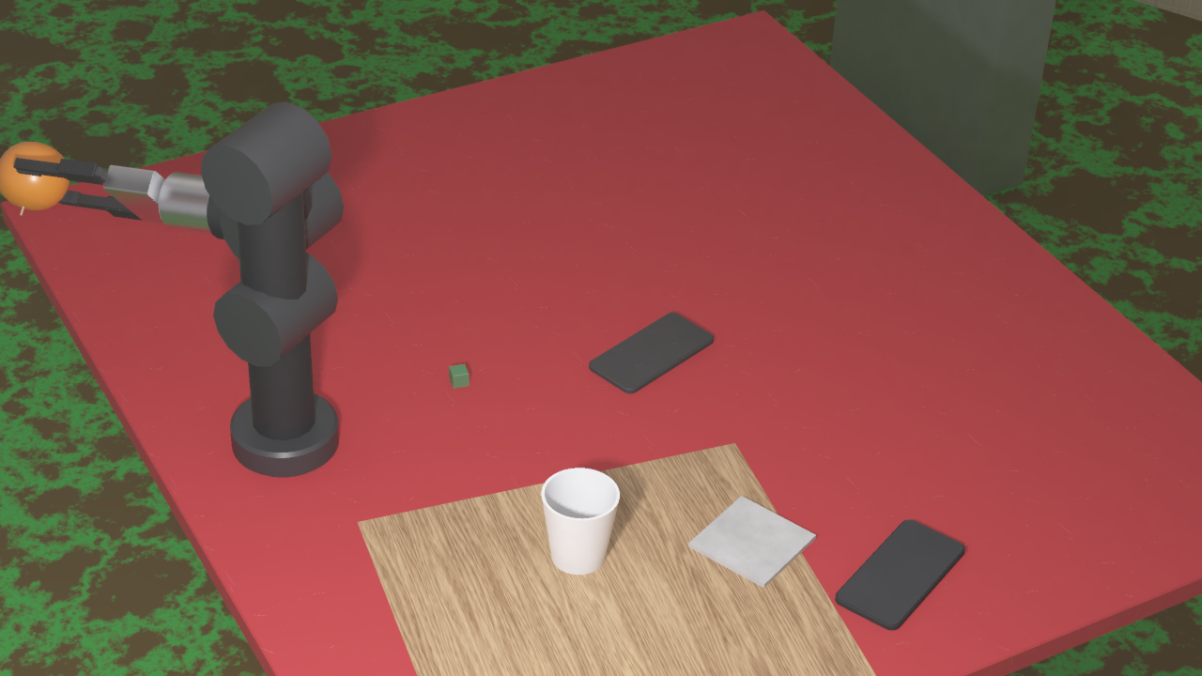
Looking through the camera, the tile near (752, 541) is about 2.32 m away.
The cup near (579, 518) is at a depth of 2.22 m.
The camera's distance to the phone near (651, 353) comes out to 2.57 m.
